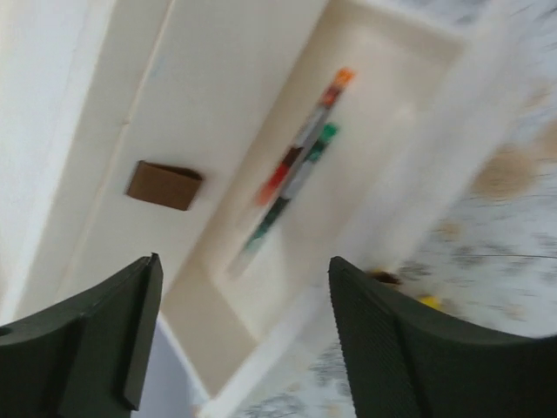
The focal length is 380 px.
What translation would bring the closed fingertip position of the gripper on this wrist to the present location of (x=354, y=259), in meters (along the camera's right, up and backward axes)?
(0.049, -0.003, -0.026)

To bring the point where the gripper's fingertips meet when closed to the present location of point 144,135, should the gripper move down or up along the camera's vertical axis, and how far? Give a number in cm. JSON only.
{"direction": "up", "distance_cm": 5.3}

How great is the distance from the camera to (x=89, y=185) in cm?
16.2

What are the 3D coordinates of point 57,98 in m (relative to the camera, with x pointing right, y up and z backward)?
(-0.109, 0.054, -0.175)

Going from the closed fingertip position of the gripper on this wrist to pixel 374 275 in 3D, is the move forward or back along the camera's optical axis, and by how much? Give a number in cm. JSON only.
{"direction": "forward", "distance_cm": 5.3}

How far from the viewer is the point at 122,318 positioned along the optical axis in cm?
9.9

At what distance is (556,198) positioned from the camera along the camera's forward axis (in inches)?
9.91

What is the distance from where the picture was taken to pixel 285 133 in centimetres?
27.3

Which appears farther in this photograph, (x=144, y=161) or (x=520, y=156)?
(x=520, y=156)

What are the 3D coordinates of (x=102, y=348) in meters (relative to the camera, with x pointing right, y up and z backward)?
(-0.043, -0.034, -0.086)

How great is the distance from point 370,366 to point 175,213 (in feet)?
0.462

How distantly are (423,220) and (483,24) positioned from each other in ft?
0.313

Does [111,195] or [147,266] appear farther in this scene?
[111,195]

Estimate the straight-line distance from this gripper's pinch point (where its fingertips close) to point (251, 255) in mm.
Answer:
149

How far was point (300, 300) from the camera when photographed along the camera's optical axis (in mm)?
190

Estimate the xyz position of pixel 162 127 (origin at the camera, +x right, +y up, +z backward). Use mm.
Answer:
(-53, 37, -167)

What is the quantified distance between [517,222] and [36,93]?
31.1cm

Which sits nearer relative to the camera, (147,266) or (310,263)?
(147,266)

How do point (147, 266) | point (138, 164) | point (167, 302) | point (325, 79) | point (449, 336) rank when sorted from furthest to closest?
1. point (167, 302)
2. point (325, 79)
3. point (138, 164)
4. point (147, 266)
5. point (449, 336)

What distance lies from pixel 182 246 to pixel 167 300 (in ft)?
0.234

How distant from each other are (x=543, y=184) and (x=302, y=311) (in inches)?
7.35

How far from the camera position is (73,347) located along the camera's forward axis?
0.072 m

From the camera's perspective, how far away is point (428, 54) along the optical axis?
7.87 inches

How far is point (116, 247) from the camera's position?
0.197 m

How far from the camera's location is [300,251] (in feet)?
0.887

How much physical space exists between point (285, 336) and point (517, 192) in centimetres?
18.9

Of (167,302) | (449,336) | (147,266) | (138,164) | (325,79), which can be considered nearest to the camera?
(449,336)
